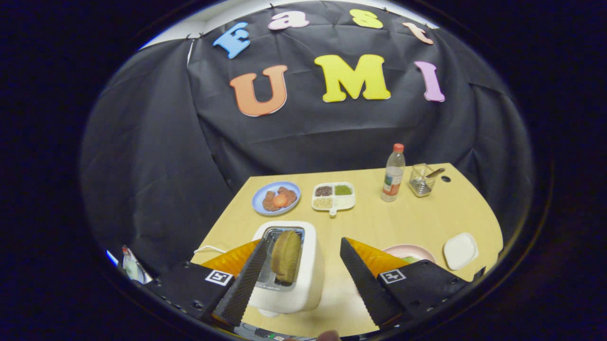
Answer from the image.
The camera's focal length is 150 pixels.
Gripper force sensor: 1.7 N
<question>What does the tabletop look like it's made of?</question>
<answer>It looks like it's made of pale wood.</answer>
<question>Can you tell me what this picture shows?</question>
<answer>A fisheye view shows a gripper's two jaws over a table with a white toaster holding a piece of bread, plates of food, a divided dish, a bottle and a glass container, in front of a black curtain with colourful letters.</answer>
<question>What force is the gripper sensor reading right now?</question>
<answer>The gripper force sensor reads 1.7 N.</answer>
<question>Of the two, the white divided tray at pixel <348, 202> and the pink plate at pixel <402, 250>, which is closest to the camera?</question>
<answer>pink plate</answer>
